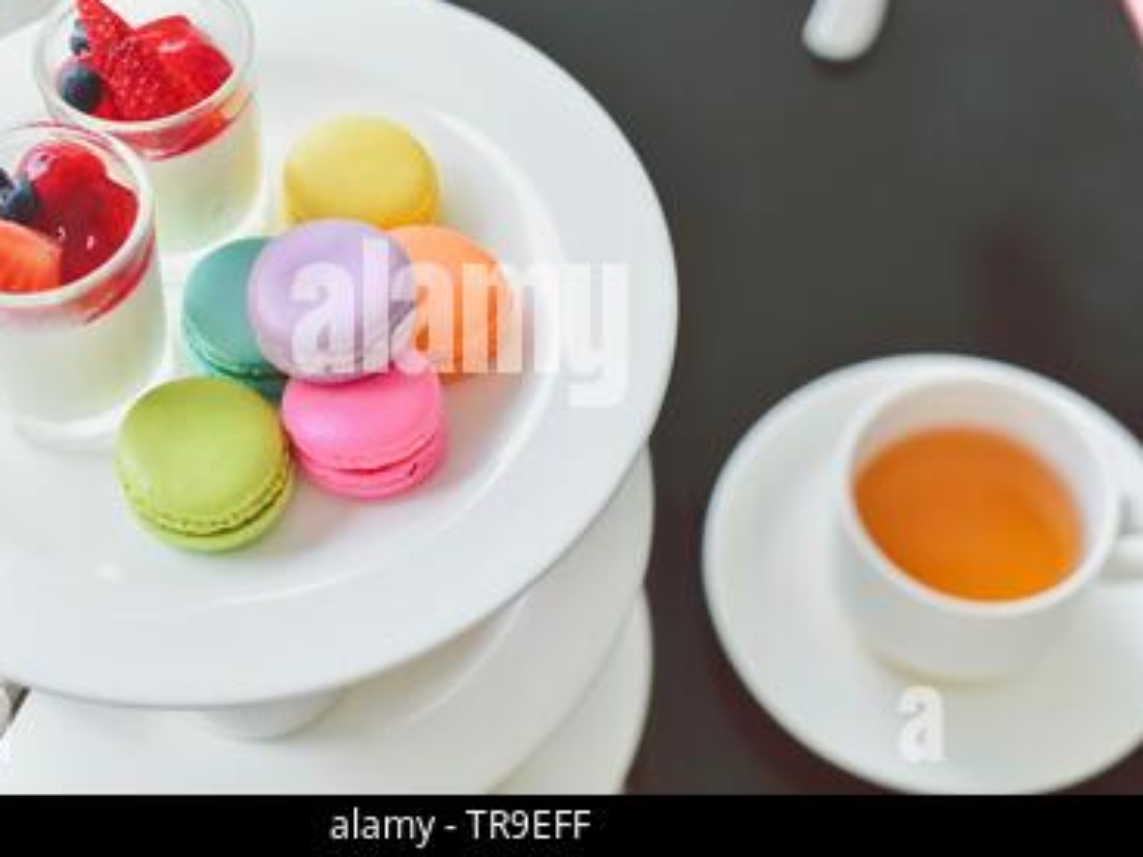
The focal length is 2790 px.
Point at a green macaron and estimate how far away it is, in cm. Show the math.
Pixel: (203, 464)
Endpoints: (135, 405), (271, 523)
Apparent size = sqrt((271 - 135)**2 + (523 - 405)**2) = 180 px
Actual size ~ 4.4 cm
Distance = focal length * actual size / apparent size = 2790 * 4.4 / 180 = 68.2 cm
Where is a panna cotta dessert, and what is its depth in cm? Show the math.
Pixel: (48, 271)
Endpoints: (1, 135), (97, 417)
Apparent size = sqrt((97 - 1)**2 + (417 - 135)**2) = 298 px
Actual size ~ 7.3 cm
Distance = focal length * actual size / apparent size = 2790 * 7.3 / 298 = 68.3 cm
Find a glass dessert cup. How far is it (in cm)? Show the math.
Pixel: (69, 321)
Endpoints: (54, 125), (76, 442)
Apparent size = sqrt((76 - 54)**2 + (442 - 125)**2) = 318 px
Actual size ~ 7.8 cm
Distance = focal length * actual size / apparent size = 2790 * 7.8 / 318 = 68.4 cm
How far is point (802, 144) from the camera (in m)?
0.89
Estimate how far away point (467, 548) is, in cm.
67.1
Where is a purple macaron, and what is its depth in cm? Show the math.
Pixel: (330, 299)
Endpoints: (250, 315), (414, 290)
Apparent size = sqrt((414 - 250)**2 + (315 - 290)**2) = 166 px
Actual size ~ 4.1 cm
Distance = focal length * actual size / apparent size = 2790 * 4.1 / 166 = 68.9 cm
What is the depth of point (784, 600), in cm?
80.3
